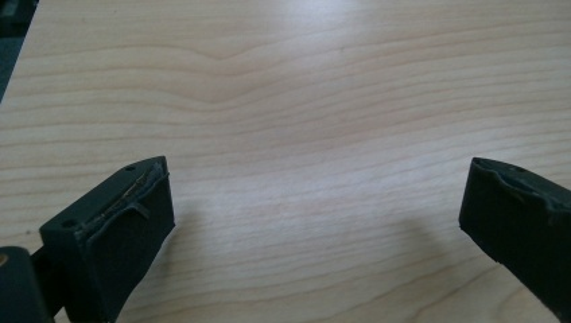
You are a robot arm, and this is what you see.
Operator: The spot at <372, 37>: more than 0.3 m from the lens or not?
Robot: No.
Operator: Given the spot at <144, 259> and the spot at <204, 181>, return the one closer to the camera. Answer in a sentence.
Robot: When the spot at <144, 259> and the spot at <204, 181> are compared by distance to the camera, the closer is the spot at <144, 259>.
Operator: Depth estimate for the spot at <484, 151>, please. Answer in a sentence.
Robot: In this image, the depth of the spot at <484, 151> is roughly 0.119 m.
Operator: I'd like the distance from the camera to the spot at <115, 81>. Answer in a sentence.
Robot: The distance between the camera and the spot at <115, 81> comes out to 0.131 m.
Operator: What's the camera depth reading for the spot at <136, 70>? Answer in a sentence.
Robot: The range from the camera to the spot at <136, 70> is 0.133 m.
Operator: Could you estimate how far the spot at <220, 81> is from the camera? Answer in a sentence.
Robot: The estimated depth of the spot at <220, 81> from the camera is 0.131 m.
Operator: Measure the spot at <144, 259> to the spot at <115, 81>, straight line. Reply in plain English.
Robot: Straight-line distance, the spot at <144, 259> to the spot at <115, 81>: 0.093 m.
